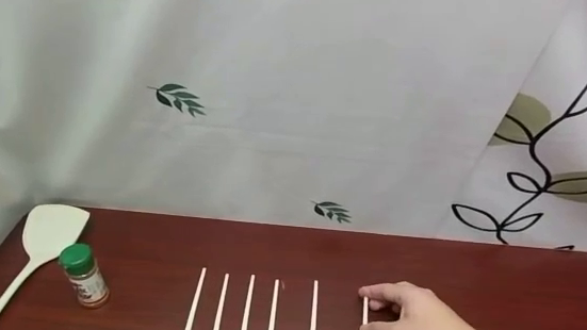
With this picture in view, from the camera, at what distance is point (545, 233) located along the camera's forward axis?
0.693 metres

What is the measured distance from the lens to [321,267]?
0.666m

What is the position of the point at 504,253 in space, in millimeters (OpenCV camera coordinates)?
(290, 137, 694)

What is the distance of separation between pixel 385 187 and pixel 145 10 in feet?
1.234

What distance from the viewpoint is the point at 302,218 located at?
2.340 feet

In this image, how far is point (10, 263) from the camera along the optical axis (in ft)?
2.087

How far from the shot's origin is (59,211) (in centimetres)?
68.7

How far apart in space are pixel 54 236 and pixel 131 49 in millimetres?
330

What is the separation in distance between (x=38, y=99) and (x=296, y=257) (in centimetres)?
39.9

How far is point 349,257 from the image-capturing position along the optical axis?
687 millimetres

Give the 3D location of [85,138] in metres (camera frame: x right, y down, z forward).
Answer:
(-0.268, -0.038, 0.617)

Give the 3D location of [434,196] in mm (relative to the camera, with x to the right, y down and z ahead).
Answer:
(184, 47, 656)

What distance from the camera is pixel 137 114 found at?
58.4cm

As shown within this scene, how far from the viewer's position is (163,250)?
0.690 meters

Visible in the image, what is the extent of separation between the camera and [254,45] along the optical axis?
0.506 meters
